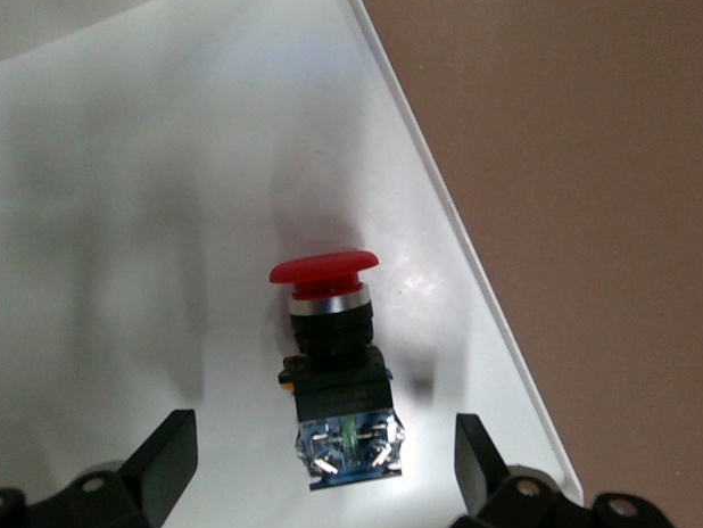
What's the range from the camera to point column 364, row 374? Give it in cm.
14.9
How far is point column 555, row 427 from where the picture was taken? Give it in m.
0.327
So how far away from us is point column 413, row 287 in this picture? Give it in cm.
18.0
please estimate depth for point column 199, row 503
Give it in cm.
17.7
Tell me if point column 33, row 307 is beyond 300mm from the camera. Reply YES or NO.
NO
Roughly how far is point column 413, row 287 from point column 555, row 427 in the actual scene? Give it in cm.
22.7
